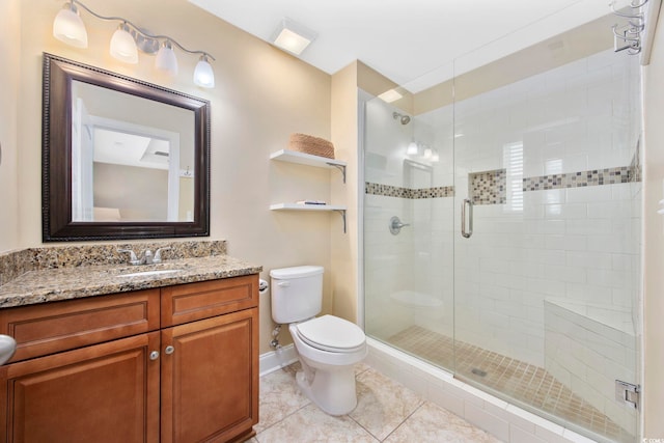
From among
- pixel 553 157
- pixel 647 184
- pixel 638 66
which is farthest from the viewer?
pixel 553 157

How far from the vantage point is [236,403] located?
1.21 metres

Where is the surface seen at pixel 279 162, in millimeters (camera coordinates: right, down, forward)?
(-399, -450, 1964)

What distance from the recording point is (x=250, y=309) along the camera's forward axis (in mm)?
1255

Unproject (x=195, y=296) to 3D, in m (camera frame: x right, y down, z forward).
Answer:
(-0.58, 0.32, 1.09)

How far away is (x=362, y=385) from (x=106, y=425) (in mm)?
1370

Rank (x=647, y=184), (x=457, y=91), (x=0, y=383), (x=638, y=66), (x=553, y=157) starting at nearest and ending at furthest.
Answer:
(x=0, y=383) → (x=647, y=184) → (x=638, y=66) → (x=553, y=157) → (x=457, y=91)

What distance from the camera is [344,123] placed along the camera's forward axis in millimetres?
2211

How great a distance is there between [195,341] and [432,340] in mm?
1777

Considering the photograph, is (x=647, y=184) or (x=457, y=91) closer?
(x=647, y=184)

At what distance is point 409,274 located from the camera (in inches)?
97.4

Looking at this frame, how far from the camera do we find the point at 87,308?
0.88 m

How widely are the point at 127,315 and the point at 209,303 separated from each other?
0.92ft

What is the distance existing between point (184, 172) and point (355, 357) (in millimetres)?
1465

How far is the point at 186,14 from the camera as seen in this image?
158 cm

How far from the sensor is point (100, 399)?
2.96 feet

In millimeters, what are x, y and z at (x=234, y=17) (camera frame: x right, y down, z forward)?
(-636, -1341, 1691)

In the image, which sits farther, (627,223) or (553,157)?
(553,157)

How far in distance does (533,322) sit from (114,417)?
2.48 meters

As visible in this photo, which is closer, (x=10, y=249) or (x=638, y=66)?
(x=10, y=249)

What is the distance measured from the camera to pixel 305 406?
1.55m

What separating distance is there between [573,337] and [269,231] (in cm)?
214

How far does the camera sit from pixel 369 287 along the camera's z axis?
221cm
